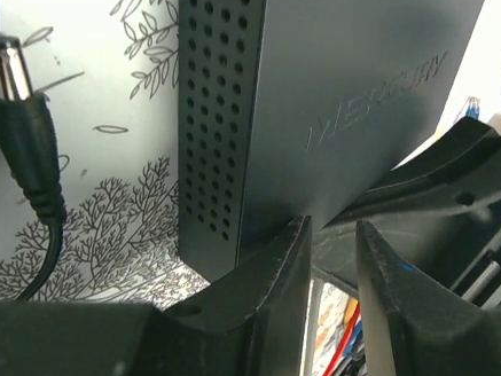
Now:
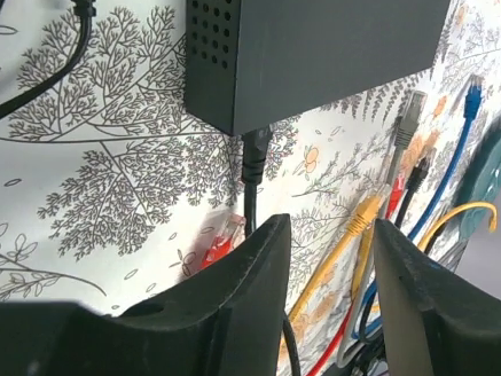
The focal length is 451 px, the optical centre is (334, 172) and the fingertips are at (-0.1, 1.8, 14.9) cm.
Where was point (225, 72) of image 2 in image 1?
[226, 242]
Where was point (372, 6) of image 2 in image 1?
[384, 109]
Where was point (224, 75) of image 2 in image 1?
[224, 244]
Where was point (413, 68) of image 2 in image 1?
[420, 138]
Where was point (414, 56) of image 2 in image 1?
[420, 129]
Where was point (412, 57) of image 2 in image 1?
[417, 131]
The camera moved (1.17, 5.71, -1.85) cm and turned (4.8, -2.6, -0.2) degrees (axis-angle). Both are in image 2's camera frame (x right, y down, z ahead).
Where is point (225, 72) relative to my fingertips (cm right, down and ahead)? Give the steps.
In image 1: (226, 242)
Lens distortion: small
With the camera's turn undone = (226, 242) rotated by (-4.8, 2.6, 0.2) degrees = (246, 280)
Parallax in y = 280 - 72 = 208 px
Pixels from centre = 280 - 172 = 108 px
Depth = (focal length × move down - pixels from centre × move ahead) / parallax = (451 × 5.71 - 108 × (-1.85)) / 208 = (2575.21 - (-199.8)) / 208 = 2775.01 / 208 = 13.3 cm
Right of the camera = (x - centre x) × depth / focal length = (225 - 334) × 13.3 / 451 = -3.2 cm
Down from the camera = (y - centre y) × depth / focal length = (72 - 172) × 13.3 / 451 = -2.9 cm
Offset = (right, down, depth) - fingertips = (-3.2, -2.9, 13.3) - (-0.1, 1.8, 14.9) = (-3.1, -4.7, -1.6) cm
Is that point where the fingertips would close? no
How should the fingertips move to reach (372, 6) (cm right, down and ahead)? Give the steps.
In image 1: (384, 109)
Lens distortion: small
With the camera's turn undone = (384, 109) rotated by (-4.8, 2.6, 0.2) degrees = (405, 147)
Parallax in y = 147 - 6 = 141 px
Pixels from centre = 147 - 172 = -25 px
Depth = (focal length × move down - pixels from centre × move ahead) / parallax = (451 × 5.71 - (-25) × (-1.85)) / 141 = (2575.21 - 46.25) / 141 = 2528.96 / 141 = 17.9 cm
Right of the camera = (x - centre x) × depth / focal length = (372 - 334) × 17.9 / 451 = 1.5 cm
Down from the camera = (y - centre y) × depth / focal length = (6 - 172) × 17.9 / 451 = -6.6 cm
Offset = (right, down, depth) - fingertips = (1.5, -6.6, 17.9) - (-0.1, 1.8, 14.9) = (1.6, -8.4, 3.0) cm
Is that point where the fingertips would close? no
